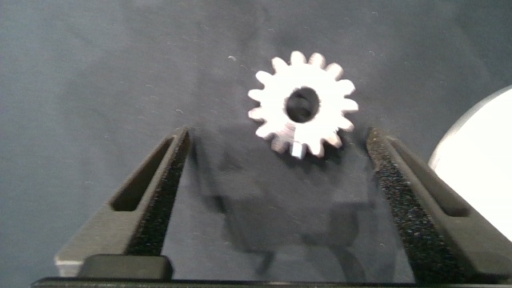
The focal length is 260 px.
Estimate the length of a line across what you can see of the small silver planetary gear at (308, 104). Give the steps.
Physical size ≈ 3.8 cm
Edge pixels: (260, 104), (357, 104)
Size in pixels = 357 − 260 = 97 px
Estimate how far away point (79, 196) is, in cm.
13.5
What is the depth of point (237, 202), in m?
0.13
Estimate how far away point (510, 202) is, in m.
0.12
